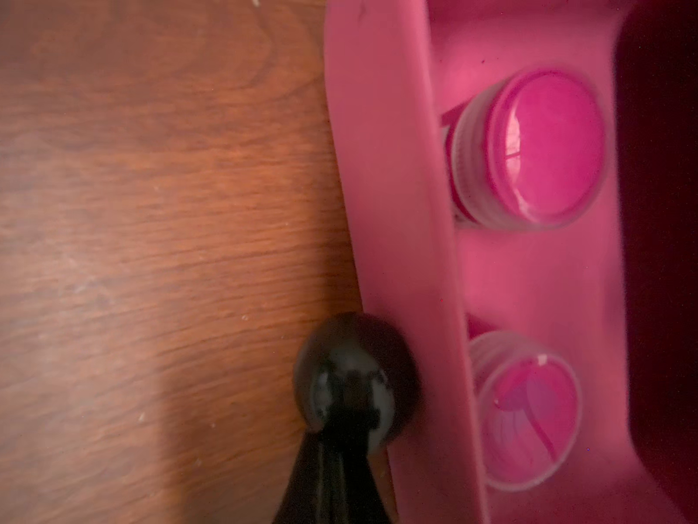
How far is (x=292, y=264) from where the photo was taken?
0.087 m

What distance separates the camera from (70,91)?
0.210ft

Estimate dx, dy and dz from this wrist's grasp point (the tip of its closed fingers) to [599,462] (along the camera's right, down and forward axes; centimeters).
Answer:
(10.1, 2.3, 2.4)

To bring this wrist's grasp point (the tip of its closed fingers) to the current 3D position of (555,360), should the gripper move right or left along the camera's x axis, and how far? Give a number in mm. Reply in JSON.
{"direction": "right", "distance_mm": 52}

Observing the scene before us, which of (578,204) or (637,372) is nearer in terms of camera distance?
(578,204)

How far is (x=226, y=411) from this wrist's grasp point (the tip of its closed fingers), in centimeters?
3.5

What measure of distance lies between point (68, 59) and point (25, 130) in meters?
0.018

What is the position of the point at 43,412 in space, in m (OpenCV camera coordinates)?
(-0.074, 0.034, 0.068)

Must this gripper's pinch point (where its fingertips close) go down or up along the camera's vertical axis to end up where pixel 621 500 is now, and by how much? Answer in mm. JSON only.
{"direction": "down", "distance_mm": 32}

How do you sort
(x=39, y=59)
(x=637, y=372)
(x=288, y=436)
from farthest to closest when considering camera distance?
1. (x=637, y=372)
2. (x=288, y=436)
3. (x=39, y=59)

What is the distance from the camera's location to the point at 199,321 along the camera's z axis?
7.9 centimetres

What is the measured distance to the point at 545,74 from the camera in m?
0.065

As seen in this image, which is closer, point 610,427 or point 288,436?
point 288,436

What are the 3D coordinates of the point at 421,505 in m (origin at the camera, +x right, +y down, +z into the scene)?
(0.019, 0.059, 0.078)

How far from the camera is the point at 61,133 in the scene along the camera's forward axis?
0.211ft

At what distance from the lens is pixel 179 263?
7.6 cm

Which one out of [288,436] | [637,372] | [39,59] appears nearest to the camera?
[39,59]

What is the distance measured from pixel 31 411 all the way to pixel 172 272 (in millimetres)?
43

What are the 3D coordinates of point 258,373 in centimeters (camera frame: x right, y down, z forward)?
(-2.7, 3.1, 8.6)

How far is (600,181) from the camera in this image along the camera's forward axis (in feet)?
0.238

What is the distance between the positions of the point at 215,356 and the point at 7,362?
0.045 meters

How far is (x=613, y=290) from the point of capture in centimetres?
11.9

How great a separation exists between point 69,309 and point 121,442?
35 mm

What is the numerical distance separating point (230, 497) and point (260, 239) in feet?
0.237

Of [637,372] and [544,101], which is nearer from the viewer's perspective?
[544,101]

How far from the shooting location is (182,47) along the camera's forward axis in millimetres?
72
